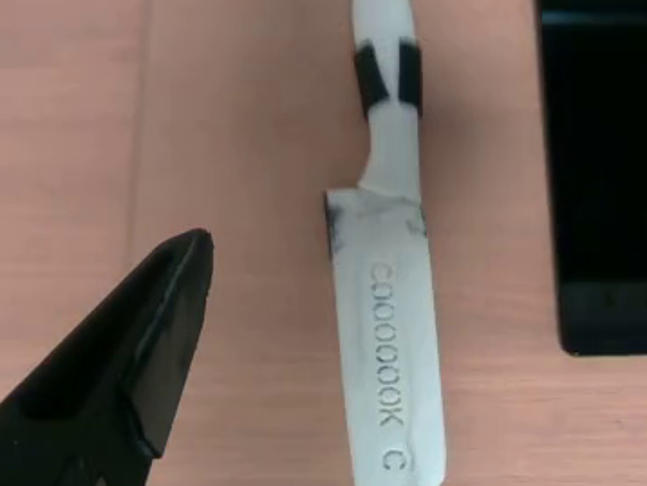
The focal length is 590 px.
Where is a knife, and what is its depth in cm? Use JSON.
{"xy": [380, 243], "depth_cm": 26.6}
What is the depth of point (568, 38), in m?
0.301
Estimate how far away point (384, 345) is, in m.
0.256
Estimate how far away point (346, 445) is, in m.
0.258
